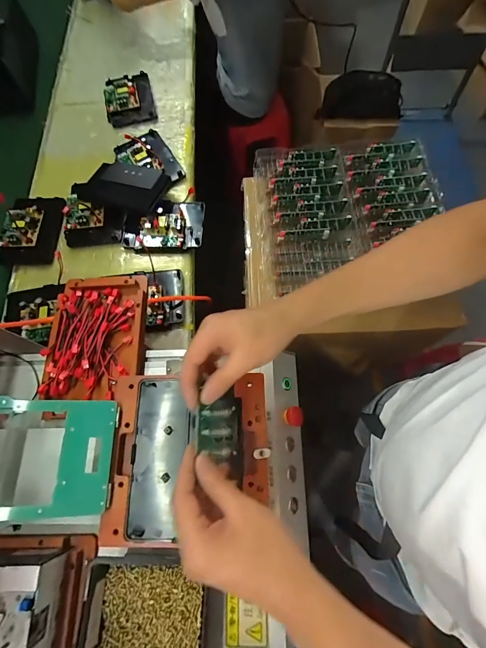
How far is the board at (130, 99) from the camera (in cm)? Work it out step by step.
Endpoints: (123, 75), (135, 124)
Actual size: about 14.0 cm
Size in pixels = sqrt((135 - 123)^2 + (124 - 75)^2) = 50 px
Focal length: about 320 px
Distance = focal length * actual size / size in pixels = 320 * 14.0 / 50 = 89.6 cm
